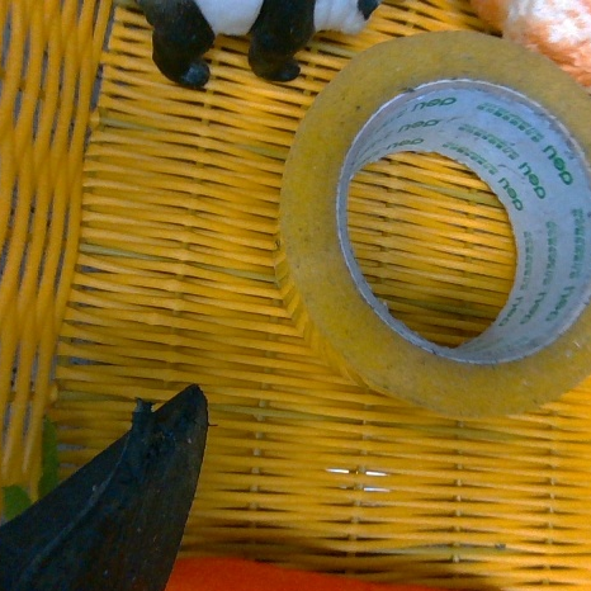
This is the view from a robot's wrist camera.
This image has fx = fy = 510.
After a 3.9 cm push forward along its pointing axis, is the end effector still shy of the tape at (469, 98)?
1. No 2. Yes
2.
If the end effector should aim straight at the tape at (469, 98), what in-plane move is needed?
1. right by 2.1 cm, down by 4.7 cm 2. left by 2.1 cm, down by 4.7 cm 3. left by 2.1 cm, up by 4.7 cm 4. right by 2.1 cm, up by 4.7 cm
4.
